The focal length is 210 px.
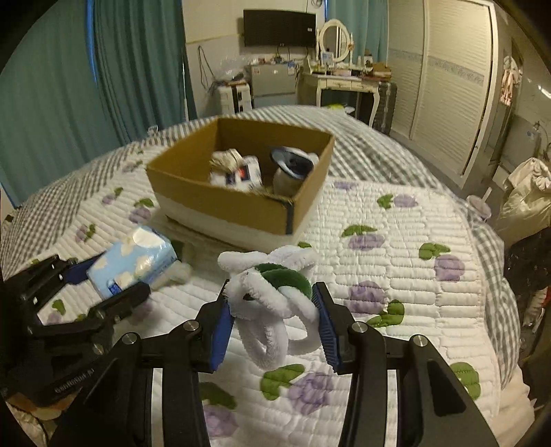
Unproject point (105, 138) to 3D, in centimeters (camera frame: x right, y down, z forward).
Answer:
(-167.0, -91.6, 144.8)

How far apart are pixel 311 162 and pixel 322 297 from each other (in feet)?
0.60

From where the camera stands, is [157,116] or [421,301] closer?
[421,301]

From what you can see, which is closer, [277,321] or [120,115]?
[277,321]

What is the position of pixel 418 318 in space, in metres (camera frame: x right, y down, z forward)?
(0.145, 0.089, 0.165)

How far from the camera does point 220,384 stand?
0.16 meters

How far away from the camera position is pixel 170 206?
0.27 m

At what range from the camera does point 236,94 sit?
4.830ft

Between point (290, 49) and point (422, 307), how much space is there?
2358 mm

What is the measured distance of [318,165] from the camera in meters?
0.23

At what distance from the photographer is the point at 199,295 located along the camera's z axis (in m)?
0.24

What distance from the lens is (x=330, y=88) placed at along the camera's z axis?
1.62 meters

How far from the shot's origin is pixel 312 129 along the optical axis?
30.2cm

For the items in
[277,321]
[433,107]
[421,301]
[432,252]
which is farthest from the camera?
[433,107]

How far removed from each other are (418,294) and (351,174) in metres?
0.28

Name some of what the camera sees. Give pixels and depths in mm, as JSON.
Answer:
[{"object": "rolled sock", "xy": [225, 160], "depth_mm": 301}, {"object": "small packet", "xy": [238, 175], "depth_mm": 299}]

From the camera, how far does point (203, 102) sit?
69.50 inches

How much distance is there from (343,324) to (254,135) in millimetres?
343
